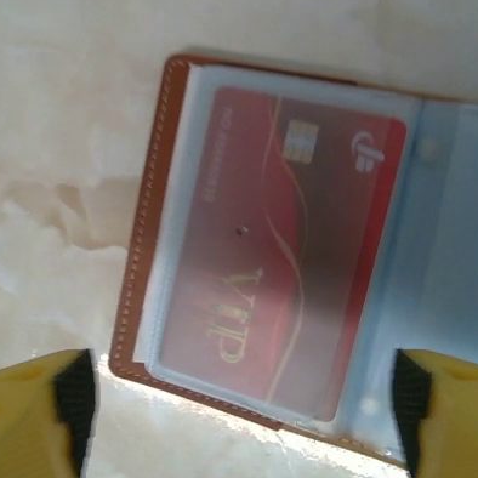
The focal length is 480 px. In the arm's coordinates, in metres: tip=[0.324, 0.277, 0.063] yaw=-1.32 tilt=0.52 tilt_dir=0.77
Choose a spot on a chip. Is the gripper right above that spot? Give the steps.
Chip: at (300, 142)
Going straight down, the gripper lands at: (285, 318)
Offset right in the picture ≈ 0.004 m
Offset up in the picture ≈ 0.049 m
Picture right, in the arm's axes = (cos(yaw), sin(yaw)) = (cos(-1.32), sin(-1.32)) = (0.248, -0.969)
Picture up, in the arm's axes = (-sin(yaw), cos(yaw)) = (0.969, 0.248)
Move = offset right × picture right + offset up × picture up = 0.004 × (0.248, -0.969) + 0.049 × (0.969, 0.248) = (0.048, 0.008) m
New position = tip + move = (0.324, 0.277) + (0.048, 0.008) = (0.372, 0.285) m
Length of the move = √(0.048² + 0.008²) = 0.049 m
Lined up (within 0.02 m)? 0.049 ≥ 0.02, so no
